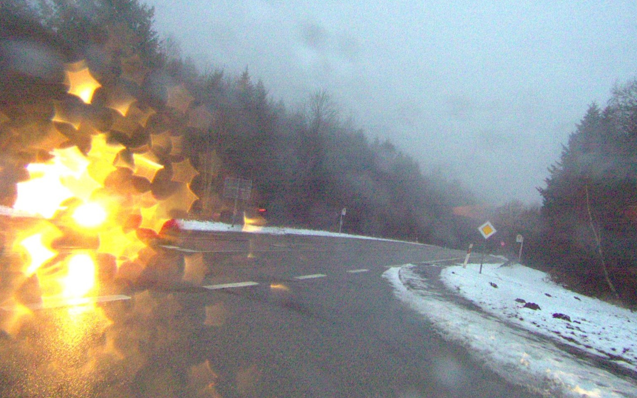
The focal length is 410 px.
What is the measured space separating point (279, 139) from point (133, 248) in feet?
90.1

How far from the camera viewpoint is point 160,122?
3962cm

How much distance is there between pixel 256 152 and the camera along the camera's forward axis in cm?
4058

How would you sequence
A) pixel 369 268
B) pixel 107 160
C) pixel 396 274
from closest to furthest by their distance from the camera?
pixel 396 274
pixel 369 268
pixel 107 160

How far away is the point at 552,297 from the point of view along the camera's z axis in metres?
14.8

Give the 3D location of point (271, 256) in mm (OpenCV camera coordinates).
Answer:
(-1572, 1842, 13779)

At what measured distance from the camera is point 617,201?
2032 cm

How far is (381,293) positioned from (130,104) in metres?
27.5

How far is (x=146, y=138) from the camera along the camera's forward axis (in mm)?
35139

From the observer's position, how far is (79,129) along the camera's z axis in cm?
3276

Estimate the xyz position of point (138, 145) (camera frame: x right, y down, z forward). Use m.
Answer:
(-14.75, -4.24, 35.05)

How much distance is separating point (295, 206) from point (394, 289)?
45477mm

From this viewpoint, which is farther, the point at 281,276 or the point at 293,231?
the point at 293,231

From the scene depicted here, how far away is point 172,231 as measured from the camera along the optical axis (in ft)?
42.9

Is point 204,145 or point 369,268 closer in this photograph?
point 369,268

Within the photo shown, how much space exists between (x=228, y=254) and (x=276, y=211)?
36326 millimetres

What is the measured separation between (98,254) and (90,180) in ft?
77.9

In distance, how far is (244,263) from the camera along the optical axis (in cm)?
1132

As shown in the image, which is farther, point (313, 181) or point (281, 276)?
point (313, 181)

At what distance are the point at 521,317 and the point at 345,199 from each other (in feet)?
193

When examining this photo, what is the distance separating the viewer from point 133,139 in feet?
114

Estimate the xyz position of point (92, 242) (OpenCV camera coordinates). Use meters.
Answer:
(-6.02, 1.13, 11.30)

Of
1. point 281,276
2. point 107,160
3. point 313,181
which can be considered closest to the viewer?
point 281,276
